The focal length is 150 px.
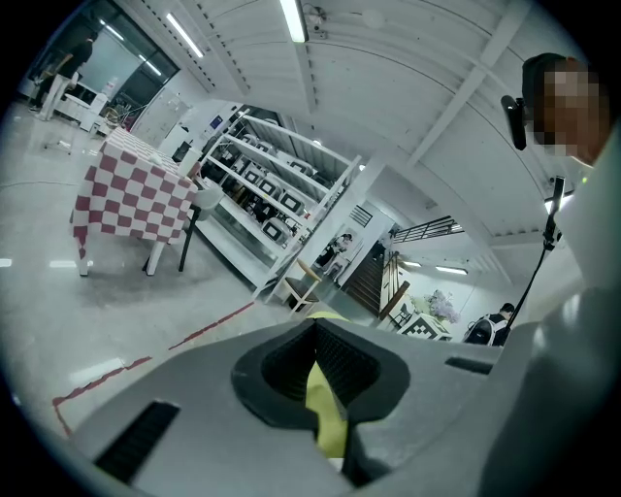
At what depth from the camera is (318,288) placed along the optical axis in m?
3.292

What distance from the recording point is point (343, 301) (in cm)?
350.9

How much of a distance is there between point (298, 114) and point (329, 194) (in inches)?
87.43

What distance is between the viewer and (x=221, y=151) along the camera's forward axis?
184.16 inches

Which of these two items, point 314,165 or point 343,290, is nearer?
point 314,165

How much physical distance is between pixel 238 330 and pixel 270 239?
1102mm

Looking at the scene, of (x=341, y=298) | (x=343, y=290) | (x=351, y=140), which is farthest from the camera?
(x=343, y=290)

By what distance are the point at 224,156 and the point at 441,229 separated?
8.502m

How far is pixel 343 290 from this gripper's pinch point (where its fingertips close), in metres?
4.136

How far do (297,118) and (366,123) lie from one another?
1420 mm

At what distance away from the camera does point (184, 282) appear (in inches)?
40.82

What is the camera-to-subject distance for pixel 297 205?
1790 millimetres

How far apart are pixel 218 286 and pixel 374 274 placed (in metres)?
4.224

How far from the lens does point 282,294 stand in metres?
1.983

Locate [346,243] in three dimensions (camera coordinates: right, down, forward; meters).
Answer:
(1.228, -0.130, 5.003)

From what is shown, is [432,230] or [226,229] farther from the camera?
[432,230]

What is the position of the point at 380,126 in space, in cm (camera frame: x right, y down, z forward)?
(109.2, -189.9, 179.9)

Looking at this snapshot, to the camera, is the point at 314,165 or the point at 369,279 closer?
the point at 314,165

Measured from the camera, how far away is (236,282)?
163.8 centimetres

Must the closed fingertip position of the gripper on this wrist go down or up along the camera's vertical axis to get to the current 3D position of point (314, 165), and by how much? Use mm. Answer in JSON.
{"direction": "up", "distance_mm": 1366}

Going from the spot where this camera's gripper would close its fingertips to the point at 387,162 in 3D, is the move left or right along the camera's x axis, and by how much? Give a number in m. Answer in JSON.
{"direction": "right", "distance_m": 1.232}

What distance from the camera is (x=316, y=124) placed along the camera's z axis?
2.287 metres

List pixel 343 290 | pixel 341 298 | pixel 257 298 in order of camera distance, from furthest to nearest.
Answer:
pixel 343 290 > pixel 341 298 > pixel 257 298

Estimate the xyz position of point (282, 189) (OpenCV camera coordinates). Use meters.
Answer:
(-0.389, -0.777, 1.895)

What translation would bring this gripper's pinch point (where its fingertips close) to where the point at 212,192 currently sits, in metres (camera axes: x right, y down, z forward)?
(-0.947, -0.571, 1.088)

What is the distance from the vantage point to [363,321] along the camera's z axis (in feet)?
9.952

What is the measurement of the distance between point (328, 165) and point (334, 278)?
3402 mm
